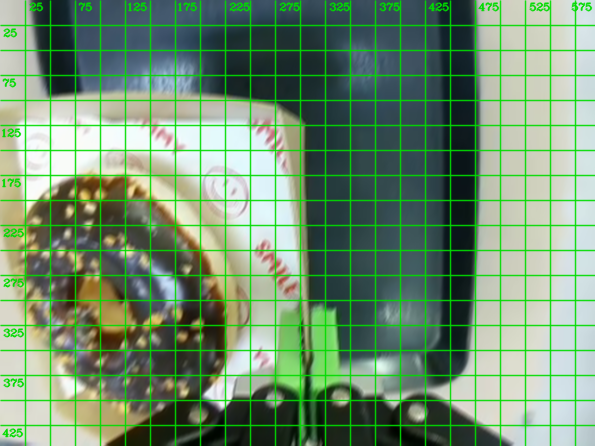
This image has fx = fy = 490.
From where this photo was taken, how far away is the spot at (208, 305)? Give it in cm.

About 13.6 centimetres.

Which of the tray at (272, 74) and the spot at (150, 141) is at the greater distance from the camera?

The tray at (272, 74).

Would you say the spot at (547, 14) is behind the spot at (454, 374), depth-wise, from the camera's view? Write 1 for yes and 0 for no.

0

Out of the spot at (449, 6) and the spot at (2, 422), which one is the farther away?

The spot at (2, 422).

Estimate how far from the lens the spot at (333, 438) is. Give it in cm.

About 9.3 centimetres.

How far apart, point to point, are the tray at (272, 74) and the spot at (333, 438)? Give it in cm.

About 26.5 centimetres.

